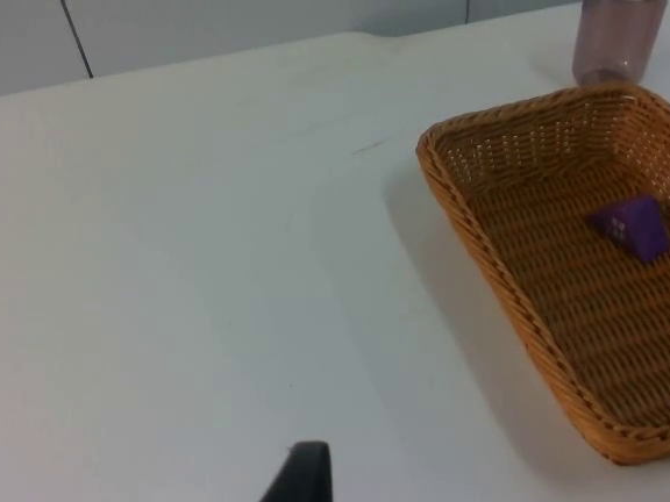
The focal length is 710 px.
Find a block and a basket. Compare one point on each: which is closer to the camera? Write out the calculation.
Block: at (632, 224), depth: about 51.1 cm
Basket: at (484, 262), depth: about 46.4 cm
Comparison: 46.4 < 51.1
Closer to the camera: basket
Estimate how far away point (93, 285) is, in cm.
54.3
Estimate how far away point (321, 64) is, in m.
0.73
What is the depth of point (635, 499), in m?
0.41
